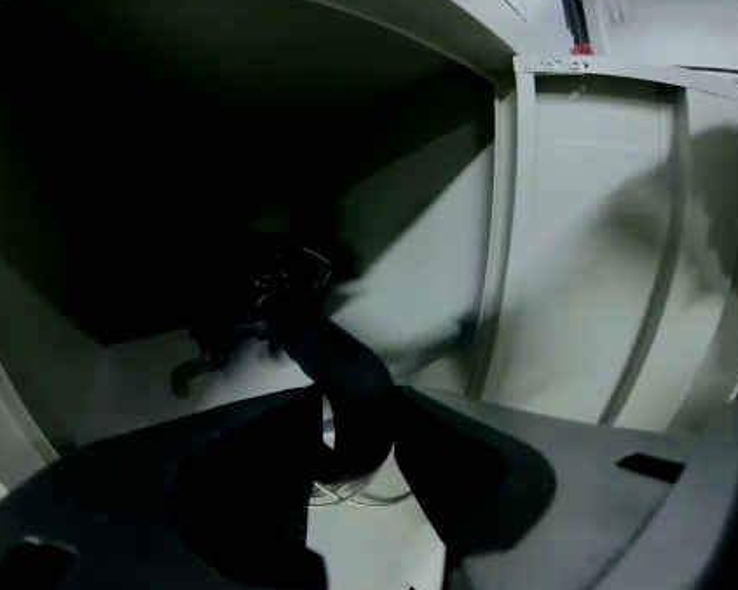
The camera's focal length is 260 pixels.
Between the surface at [580, 358] and the surface at [430, 28], the more distant from the lens is the surface at [580, 358].
The distance from the camera to the surface at [498, 285] is 16.4 centimetres.
The estimated depth of the surface at [564, 287] from the camera is 14.9 centimetres.
The distance from the camera to the surface at [573, 257] comes out to 14.2 centimetres.
From the viewpoint of this photo, the surface at [581, 308] is 14.4 centimetres away.
The surface at [595, 315] lies at roughly 13.8 centimetres from the camera.
